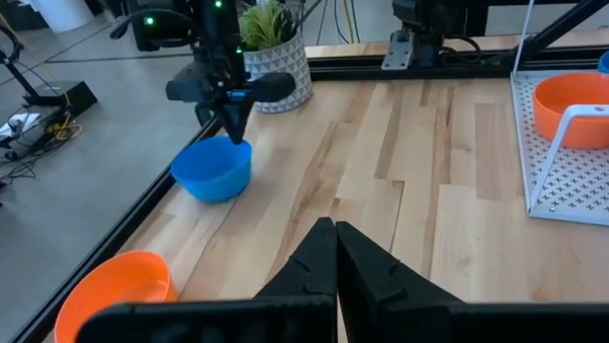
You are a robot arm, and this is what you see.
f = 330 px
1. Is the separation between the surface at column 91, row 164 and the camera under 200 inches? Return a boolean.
true
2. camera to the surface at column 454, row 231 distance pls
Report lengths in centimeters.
The depth is 36.7 centimeters.
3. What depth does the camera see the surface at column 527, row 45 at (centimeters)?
It's roughly 53.2 centimeters from the lens.
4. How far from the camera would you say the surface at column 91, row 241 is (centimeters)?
The surface at column 91, row 241 sits about 174.4 centimeters away.
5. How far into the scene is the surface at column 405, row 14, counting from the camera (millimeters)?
That's 560 millimeters.
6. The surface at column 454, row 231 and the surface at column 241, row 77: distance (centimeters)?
I'd say 33.5 centimeters.
